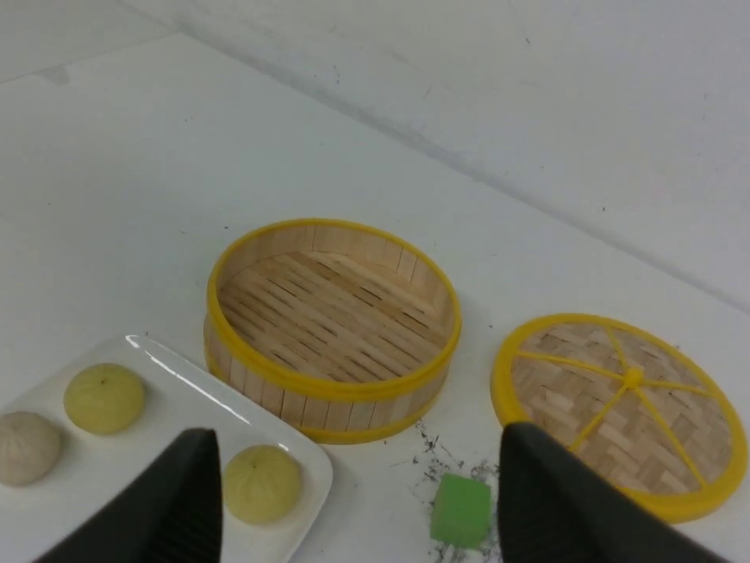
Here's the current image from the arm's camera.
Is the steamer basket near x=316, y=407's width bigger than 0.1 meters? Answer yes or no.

Yes

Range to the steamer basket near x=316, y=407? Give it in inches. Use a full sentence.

The range from the camera to the steamer basket near x=316, y=407 is 21.5 inches.

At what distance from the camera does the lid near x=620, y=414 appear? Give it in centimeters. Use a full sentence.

Looking through the camera, the lid near x=620, y=414 is about 59.2 centimeters away.

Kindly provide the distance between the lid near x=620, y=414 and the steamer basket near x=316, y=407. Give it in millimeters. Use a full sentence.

Taking depth into account, the lid near x=620, y=414 and the steamer basket near x=316, y=407 are 257 millimeters apart.

